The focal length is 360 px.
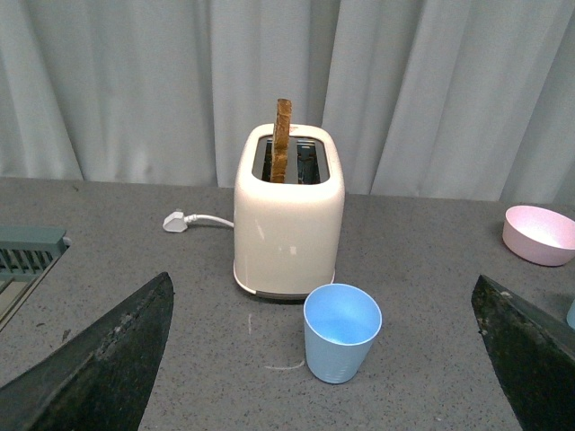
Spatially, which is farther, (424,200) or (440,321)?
(424,200)

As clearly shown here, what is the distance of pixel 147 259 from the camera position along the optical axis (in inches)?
20.33

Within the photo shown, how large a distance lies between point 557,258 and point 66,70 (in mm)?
843

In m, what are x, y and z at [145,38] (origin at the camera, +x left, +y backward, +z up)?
(0.222, -0.557, 0.286)

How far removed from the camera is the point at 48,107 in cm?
60.9

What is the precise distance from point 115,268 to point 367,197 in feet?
1.529

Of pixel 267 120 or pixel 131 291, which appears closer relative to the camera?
pixel 131 291

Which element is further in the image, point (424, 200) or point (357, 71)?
point (424, 200)

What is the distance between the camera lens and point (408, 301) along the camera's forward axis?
1.574 ft

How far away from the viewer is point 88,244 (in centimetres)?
54.1

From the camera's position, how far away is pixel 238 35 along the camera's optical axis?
0.551 metres

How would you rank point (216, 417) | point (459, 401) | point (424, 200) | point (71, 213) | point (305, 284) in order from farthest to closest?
point (424, 200), point (71, 213), point (305, 284), point (459, 401), point (216, 417)

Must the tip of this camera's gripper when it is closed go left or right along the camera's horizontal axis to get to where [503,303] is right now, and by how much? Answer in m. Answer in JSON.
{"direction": "right", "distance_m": 0.042}

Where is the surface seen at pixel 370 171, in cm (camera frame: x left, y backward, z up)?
(-16.1, -69.4, 9.4)

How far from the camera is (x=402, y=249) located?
57.5cm

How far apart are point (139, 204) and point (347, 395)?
1.558ft

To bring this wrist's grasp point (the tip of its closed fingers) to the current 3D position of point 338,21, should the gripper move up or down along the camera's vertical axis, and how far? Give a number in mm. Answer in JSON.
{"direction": "up", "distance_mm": 312}

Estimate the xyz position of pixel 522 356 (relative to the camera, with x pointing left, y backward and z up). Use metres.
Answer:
(-0.053, -0.080, -0.030)

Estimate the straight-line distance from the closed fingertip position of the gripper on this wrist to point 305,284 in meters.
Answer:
0.344

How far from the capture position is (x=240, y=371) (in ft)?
1.243

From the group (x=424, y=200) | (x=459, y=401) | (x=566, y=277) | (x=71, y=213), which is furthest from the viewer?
(x=424, y=200)

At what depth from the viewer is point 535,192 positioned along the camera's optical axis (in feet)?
2.344

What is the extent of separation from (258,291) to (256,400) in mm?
129

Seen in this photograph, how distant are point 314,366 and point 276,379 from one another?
0.143 ft

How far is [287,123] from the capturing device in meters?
0.372

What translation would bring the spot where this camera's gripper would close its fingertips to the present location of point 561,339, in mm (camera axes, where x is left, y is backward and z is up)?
(-45, 30, -6)
